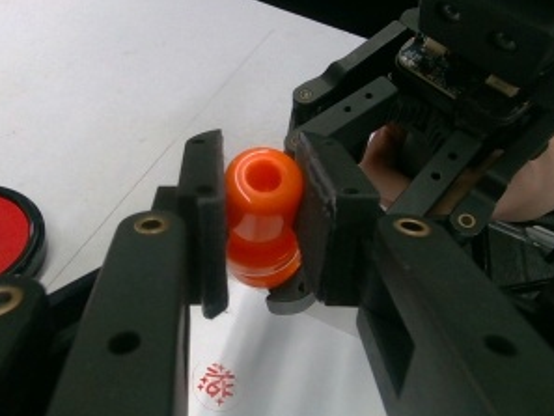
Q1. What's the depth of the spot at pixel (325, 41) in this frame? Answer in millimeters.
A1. around 429 millimeters

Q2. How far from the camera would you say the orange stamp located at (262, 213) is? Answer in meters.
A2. around 0.092 meters

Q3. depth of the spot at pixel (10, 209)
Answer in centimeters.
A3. around 18.6 centimeters

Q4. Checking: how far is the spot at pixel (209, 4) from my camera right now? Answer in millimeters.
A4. around 422 millimeters

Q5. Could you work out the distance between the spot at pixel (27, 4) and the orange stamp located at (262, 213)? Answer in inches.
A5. around 14.5 inches

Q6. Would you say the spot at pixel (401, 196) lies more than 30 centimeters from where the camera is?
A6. no

